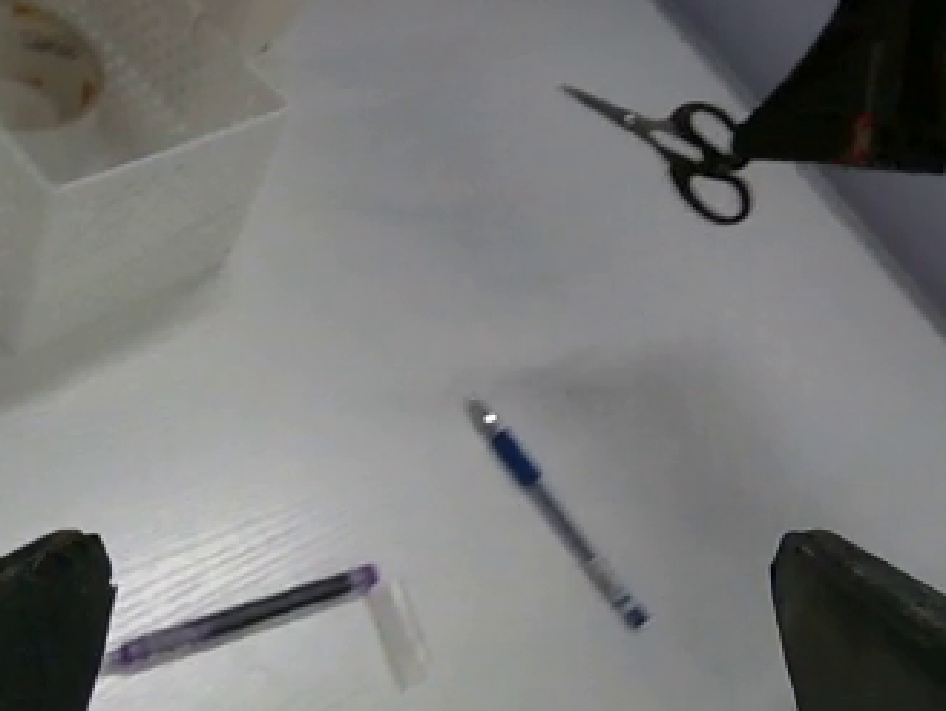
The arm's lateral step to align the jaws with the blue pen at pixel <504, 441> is two centimetres to the right.
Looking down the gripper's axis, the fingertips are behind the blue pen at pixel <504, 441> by twenty-six centimetres.
